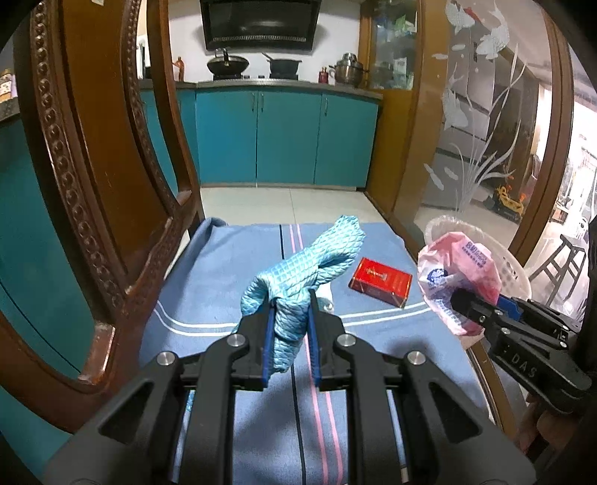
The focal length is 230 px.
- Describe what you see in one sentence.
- Black gripper jaws hold a light blue cloth over a table with a red box on it, while another gripper at the right holds a pink and white item near a pale basket, with teal kitchen cabinets and pans in the background.
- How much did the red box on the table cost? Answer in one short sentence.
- I can't tell the price of the red box from the photo.
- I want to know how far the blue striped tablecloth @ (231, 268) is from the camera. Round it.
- 35cm or so.
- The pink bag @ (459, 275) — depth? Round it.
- Around 14cm.
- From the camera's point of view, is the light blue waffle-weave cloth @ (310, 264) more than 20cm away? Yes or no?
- No.
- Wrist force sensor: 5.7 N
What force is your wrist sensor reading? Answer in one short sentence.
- My wrist force sensor reads 5.7 N.
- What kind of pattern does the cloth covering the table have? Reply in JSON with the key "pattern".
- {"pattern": "stripes"}
